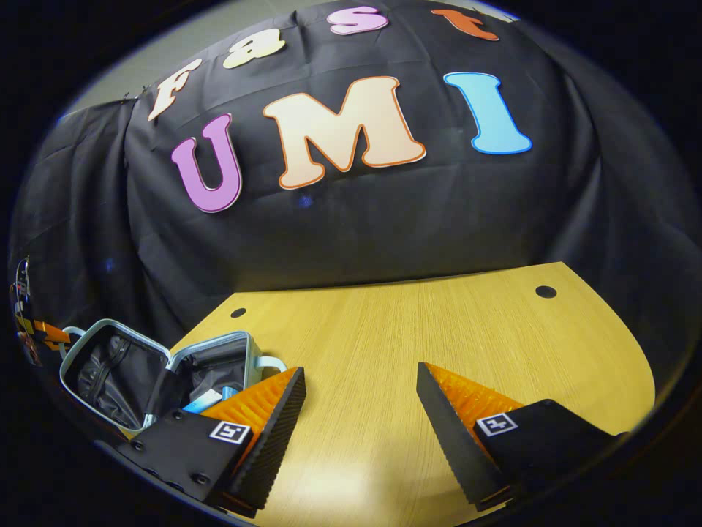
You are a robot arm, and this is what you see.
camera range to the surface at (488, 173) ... 463 mm
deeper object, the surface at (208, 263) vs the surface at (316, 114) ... the surface at (208, 263)
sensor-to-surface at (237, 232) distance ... 629 mm
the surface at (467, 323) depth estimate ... 429 mm
